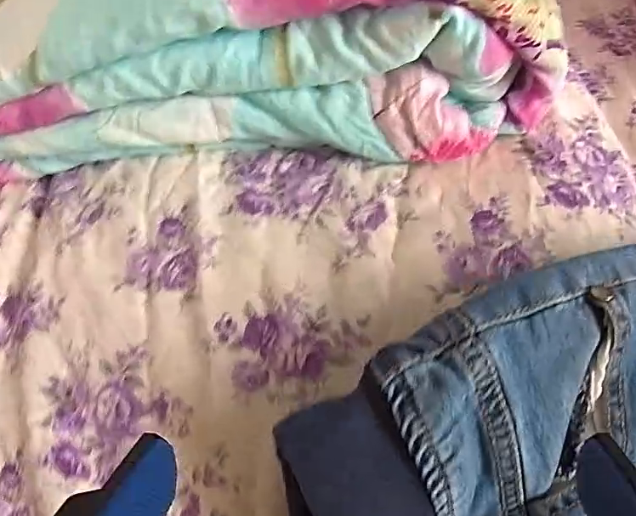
Estimate the distance from the camera to the spot at (x=105, y=144). [cm] Digits only.
Answer:
28.0
How much farther into the scene does the spot at (x=35, y=172) lie than the spot at (x=615, y=377)? [cm] Digits only.
Answer:
12.6
How far are the spot at (x=615, y=377) and the spot at (x=295, y=319) from each other? [cm] Digits only.
Answer:
13.6
The spot at (x=112, y=491) to the spot at (x=519, y=180), how far? [cm] Digits only.
Answer:
22.6
Which one is closer to the lens, the spot at (x=197, y=422) or the spot at (x=519, y=180), in this image?
Answer:
spot at (x=197, y=422)
